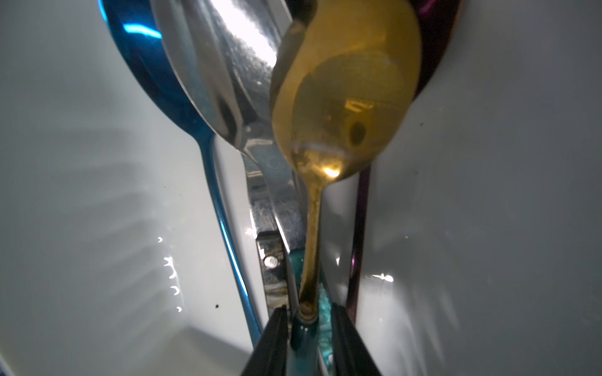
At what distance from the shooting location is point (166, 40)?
2.85 inches

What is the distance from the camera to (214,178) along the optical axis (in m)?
0.104

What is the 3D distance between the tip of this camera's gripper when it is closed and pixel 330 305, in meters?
0.016

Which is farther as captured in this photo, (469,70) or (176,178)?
(176,178)

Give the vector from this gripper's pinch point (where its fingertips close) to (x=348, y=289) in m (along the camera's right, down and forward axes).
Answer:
(0.024, -0.004, 0.014)

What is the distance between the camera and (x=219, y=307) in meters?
0.136

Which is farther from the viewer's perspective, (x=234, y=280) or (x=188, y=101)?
(x=234, y=280)

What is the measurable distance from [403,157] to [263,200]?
63mm

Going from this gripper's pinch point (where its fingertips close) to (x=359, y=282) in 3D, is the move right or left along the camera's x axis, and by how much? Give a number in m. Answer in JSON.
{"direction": "right", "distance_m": 0.029}

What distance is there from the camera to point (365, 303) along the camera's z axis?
10.9 centimetres

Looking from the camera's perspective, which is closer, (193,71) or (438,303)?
(193,71)

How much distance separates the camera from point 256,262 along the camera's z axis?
117 millimetres

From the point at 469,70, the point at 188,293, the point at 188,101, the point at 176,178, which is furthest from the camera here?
the point at 188,293

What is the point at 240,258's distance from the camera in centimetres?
11.9

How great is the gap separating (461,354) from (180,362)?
0.169 meters

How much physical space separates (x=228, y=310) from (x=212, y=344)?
3.8 centimetres

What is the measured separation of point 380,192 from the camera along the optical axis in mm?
89

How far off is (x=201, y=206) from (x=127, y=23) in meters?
0.074

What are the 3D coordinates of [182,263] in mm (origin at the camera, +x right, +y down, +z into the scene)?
(-74, 41, 131)

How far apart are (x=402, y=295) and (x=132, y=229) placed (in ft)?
0.491

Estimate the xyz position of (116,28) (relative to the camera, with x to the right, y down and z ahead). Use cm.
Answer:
(-6.5, -5.4, 7.4)

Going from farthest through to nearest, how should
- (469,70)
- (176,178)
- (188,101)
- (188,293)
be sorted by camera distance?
(188,293) > (176,178) > (188,101) > (469,70)

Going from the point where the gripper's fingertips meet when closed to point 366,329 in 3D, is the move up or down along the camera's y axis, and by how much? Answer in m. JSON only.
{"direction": "down", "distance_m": 0.019}

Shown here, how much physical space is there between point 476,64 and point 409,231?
0.195ft

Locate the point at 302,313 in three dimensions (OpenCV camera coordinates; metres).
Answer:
(0.000, 0.044, 0.082)

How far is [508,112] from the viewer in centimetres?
6.8

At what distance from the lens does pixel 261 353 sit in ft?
0.217
